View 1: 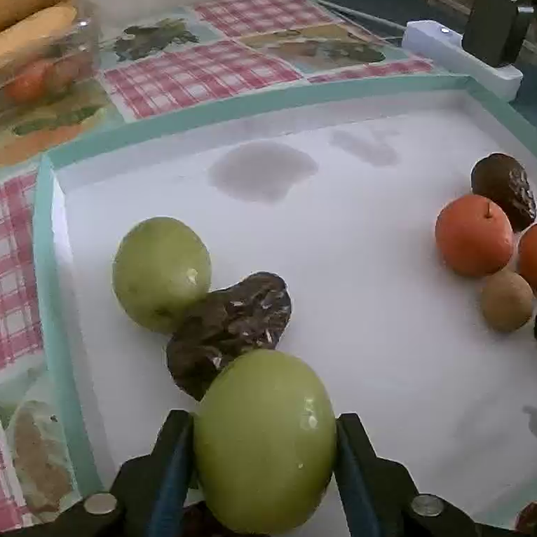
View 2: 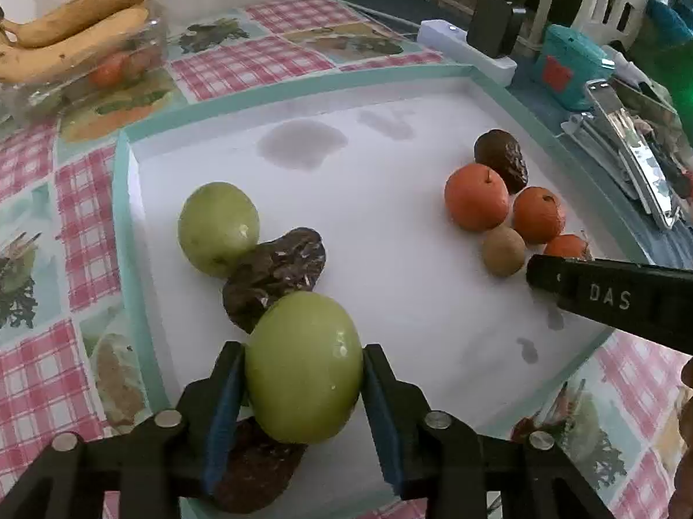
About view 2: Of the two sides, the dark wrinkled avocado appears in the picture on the right.
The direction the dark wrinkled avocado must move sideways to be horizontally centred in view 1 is left.
